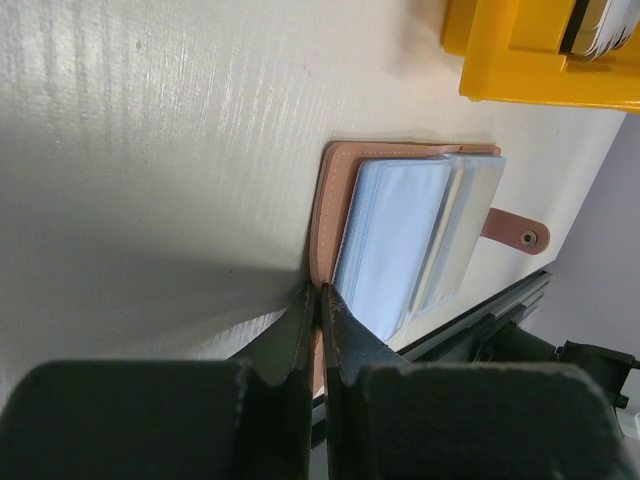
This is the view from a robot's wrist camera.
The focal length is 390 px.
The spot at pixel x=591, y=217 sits 647 millimeters from the camera.
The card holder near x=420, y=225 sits 175 millimeters from the camera.
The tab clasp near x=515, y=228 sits 224 millimeters from the camera.
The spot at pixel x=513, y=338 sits 468 millimeters from the camera.
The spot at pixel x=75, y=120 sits 69 millimeters from the camera.
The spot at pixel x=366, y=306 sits 170 millimeters from the camera.
